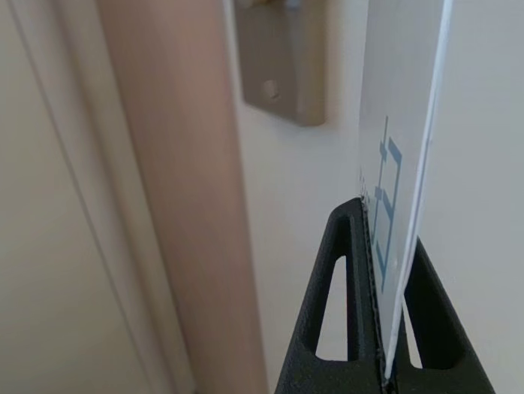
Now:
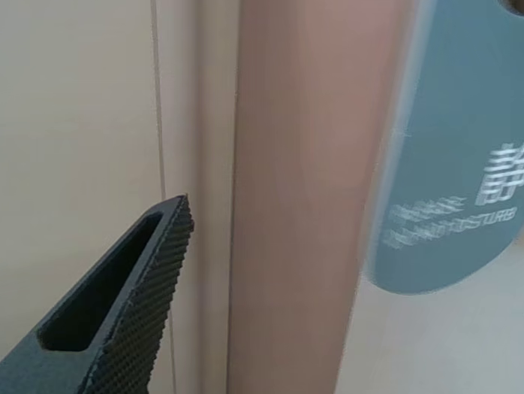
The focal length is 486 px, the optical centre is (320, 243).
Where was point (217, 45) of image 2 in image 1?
[76, 33]
